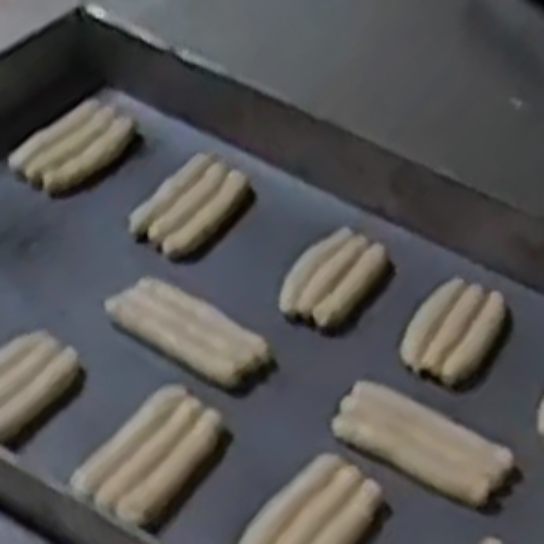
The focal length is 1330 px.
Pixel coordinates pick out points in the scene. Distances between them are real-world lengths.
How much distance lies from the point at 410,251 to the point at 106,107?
283 mm

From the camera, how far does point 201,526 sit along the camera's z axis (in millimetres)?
798

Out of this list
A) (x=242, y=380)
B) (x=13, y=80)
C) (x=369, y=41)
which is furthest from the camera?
(x=369, y=41)

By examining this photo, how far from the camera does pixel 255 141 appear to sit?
1.085 meters

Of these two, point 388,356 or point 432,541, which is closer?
point 432,541

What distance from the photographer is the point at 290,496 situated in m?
0.798

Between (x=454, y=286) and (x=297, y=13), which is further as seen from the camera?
(x=297, y=13)

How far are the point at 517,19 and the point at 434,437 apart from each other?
68.5 centimetres

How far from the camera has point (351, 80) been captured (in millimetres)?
1404

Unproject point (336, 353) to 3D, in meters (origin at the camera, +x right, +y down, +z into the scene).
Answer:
(0.045, 0.056, 0.917)

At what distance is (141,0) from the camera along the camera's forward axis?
1336 millimetres

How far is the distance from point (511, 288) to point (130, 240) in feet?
0.941

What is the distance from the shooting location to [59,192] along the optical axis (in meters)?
1.043

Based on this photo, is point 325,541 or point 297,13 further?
point 297,13

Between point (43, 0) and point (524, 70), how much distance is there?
1.636 feet

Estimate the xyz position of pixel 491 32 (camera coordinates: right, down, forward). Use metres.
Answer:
(0.231, -0.251, 1.439)

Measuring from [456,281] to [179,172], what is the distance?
238mm

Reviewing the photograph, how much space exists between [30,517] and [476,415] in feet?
0.994

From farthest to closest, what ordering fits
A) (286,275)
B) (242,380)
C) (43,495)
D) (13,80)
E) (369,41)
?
(369,41), (13,80), (286,275), (242,380), (43,495)

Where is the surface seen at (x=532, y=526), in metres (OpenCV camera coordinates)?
(0.162, 0.158, 0.819)

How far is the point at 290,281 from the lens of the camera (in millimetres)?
970

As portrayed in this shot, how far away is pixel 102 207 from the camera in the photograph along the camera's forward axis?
103.5 centimetres

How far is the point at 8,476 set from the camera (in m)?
0.751
